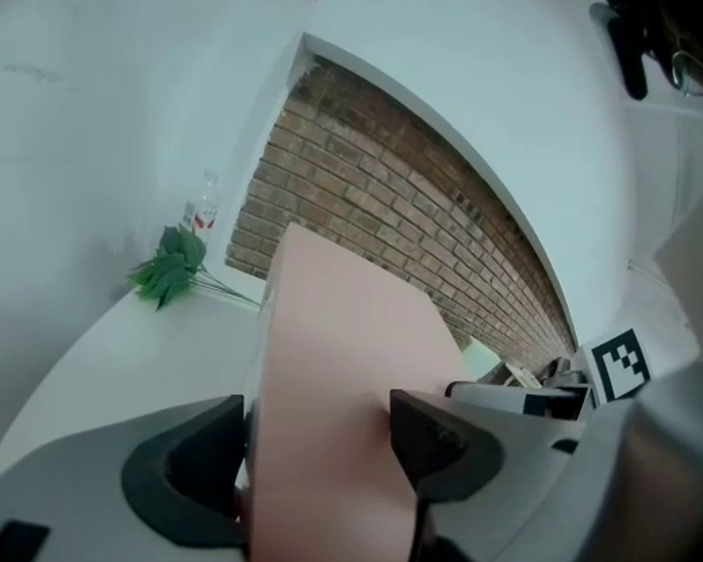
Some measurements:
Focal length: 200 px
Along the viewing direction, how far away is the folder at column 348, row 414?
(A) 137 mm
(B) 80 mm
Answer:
(B) 80 mm
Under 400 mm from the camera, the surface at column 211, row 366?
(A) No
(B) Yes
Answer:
(B) Yes
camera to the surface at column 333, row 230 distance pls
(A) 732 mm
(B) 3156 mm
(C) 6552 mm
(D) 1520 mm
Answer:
(A) 732 mm
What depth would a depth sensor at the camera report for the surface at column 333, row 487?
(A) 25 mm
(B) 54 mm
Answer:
(B) 54 mm
